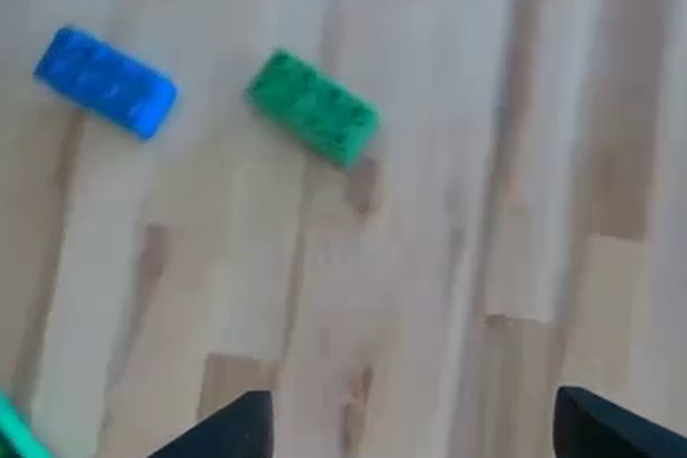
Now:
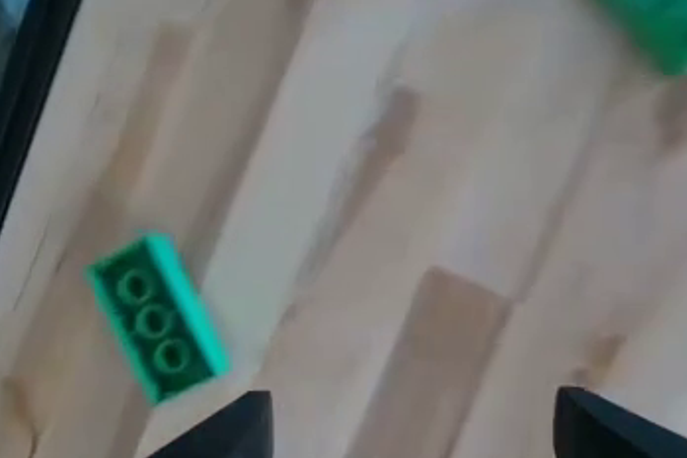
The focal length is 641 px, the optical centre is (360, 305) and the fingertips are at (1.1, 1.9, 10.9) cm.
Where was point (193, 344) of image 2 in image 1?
out of view
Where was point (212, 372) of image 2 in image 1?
out of view
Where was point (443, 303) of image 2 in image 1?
[224, 380]
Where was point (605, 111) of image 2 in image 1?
[307, 203]
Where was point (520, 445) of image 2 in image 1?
out of view
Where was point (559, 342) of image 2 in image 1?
[325, 386]
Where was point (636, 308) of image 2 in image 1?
[375, 344]
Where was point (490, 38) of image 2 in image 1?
[209, 173]
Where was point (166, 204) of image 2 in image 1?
out of view
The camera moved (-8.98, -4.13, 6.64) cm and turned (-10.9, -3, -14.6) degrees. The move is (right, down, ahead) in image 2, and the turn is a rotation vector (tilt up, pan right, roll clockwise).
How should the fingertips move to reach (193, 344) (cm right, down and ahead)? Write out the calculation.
Same point in image 1: out of view, so can't triangulate
Estimated depth ≈ 26.5 cm
Right of the camera = (x - centre x) × depth / focal length = (193 - 360) × 26.5 / 641 = -6.9 cm
Down from the camera = (y - centre y) × depth / focal length = (344 - 305) × 26.5 / 641 = 1.6 cm
From the fingertips = (right, down, depth) - fingertips = (-6.9, 1.6, 26.5) - (1.1, 1.9, 10.9) = (-8.0, -0.3, 15.6) cm
Is that point where the fingertips would close? no
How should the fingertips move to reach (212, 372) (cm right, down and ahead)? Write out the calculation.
Same point in image 1: out of view, so can't triangulate
Estimated depth ≈ 26.3 cm
Right of the camera = (x - centre x) × depth / focal length = (212 - 360) × 26.3 / 641 = -6.1 cm
Down from the camera = (y - centre y) × depth / focal length = (372 - 305) × 26.3 / 641 = 2.7 cm
From the fingertips = (right, down, depth) - fingertips = (-6.1, 2.7, 26.3) - (1.1, 1.9, 10.9) = (-7.2, 0.8, 15.4) cm
Is that point where the fingertips would close? no
